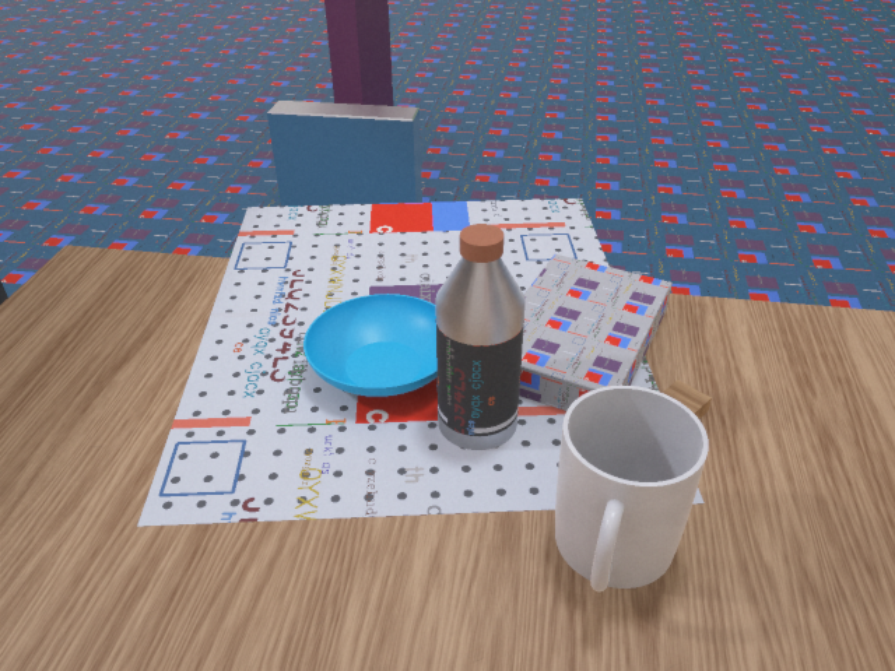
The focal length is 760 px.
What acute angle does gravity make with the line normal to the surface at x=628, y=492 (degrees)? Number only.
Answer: 90
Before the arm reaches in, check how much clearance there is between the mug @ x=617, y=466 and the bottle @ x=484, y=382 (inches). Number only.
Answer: 2.8
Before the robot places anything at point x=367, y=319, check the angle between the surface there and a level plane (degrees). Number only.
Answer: 40
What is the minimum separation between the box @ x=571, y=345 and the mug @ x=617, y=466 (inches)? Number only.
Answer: 2.7
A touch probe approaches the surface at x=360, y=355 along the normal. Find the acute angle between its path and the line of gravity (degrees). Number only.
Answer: 2
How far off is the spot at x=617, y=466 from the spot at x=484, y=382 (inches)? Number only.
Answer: 4.4
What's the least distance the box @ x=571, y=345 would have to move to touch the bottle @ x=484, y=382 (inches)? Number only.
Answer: 0.4
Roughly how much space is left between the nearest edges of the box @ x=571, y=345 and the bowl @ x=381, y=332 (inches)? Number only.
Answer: 0.8
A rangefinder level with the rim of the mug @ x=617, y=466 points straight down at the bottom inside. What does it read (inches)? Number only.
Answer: 3.7
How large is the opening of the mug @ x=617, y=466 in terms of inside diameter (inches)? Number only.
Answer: 3.2
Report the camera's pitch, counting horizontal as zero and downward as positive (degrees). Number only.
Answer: 37
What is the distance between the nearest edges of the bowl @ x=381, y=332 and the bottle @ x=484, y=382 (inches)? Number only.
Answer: 0.3
